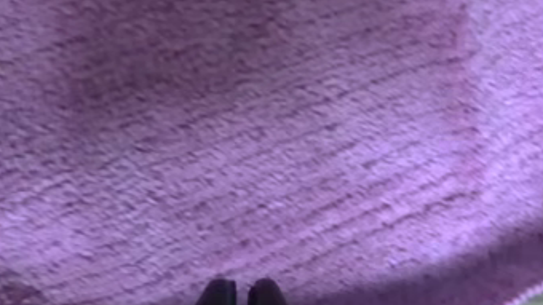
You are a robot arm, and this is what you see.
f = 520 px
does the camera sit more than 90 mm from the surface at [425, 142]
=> yes
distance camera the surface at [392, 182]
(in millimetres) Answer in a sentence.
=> The z-distance from the camera to the surface at [392, 182] is 162 mm.
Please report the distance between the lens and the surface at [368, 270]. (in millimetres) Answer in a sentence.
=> The surface at [368, 270] appears at a camera distance of 167 mm.
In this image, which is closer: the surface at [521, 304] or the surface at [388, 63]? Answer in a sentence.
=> Out of the surface at [521, 304] and the surface at [388, 63], closest to the camera is the surface at [388, 63].
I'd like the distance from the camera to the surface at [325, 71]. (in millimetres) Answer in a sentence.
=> The z-distance from the camera to the surface at [325, 71] is 147 mm.
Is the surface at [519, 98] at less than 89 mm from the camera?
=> no
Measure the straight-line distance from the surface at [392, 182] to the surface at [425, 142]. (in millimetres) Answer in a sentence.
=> The Euclidean distance from the surface at [392, 182] to the surface at [425, 142] measures 16 mm.
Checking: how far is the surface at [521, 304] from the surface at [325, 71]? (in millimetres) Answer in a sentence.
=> The direct distance between the surface at [521, 304] and the surface at [325, 71] works out to 120 mm.
